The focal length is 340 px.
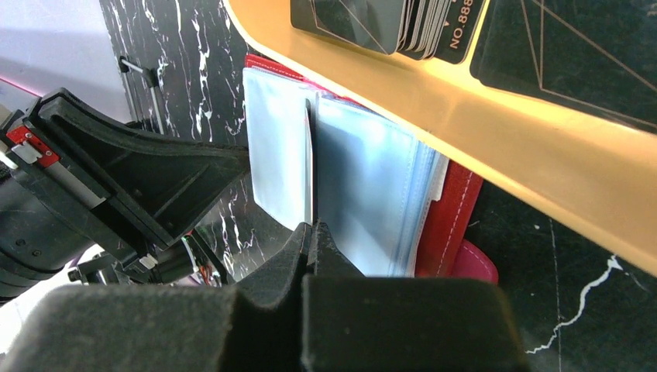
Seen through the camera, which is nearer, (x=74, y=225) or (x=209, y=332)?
(x=209, y=332)

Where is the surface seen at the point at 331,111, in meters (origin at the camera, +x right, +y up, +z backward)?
(0.001, 0.036, -0.158)

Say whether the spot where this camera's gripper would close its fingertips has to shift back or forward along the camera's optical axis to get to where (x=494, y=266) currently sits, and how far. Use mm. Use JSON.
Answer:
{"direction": "back", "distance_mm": 28}

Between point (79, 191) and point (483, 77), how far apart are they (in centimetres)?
18.9

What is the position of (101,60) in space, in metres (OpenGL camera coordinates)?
(-0.389, 0.220, -0.567)

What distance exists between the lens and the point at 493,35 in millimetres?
88

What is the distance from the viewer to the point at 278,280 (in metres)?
0.080

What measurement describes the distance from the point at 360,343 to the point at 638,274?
3.91 inches

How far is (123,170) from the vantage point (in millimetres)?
190

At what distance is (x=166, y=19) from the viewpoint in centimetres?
30.3

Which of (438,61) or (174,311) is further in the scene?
(438,61)

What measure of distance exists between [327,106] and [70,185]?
5.26 inches

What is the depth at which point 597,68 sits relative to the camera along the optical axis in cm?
7.4

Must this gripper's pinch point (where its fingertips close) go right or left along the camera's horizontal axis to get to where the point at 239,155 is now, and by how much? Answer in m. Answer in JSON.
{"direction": "left", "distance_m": 0.055}

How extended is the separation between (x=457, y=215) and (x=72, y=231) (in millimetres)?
193

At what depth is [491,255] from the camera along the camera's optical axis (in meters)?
0.121

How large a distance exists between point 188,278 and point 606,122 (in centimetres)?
52.7

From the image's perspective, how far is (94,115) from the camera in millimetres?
191

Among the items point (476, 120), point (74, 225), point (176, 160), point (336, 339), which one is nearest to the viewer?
point (336, 339)

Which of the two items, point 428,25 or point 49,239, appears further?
point 49,239

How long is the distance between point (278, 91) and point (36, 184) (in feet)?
0.406

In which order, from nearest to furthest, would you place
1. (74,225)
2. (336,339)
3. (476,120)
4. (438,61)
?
(336,339) → (476,120) → (438,61) → (74,225)

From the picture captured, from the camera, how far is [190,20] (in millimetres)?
263

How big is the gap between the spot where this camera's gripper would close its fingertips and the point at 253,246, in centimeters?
17.8

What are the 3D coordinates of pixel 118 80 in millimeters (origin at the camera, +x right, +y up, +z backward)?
(-375, 194, -592)

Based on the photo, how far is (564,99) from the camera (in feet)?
0.266

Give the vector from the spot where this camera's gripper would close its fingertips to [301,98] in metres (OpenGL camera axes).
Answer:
(-0.006, 0.064, -0.020)
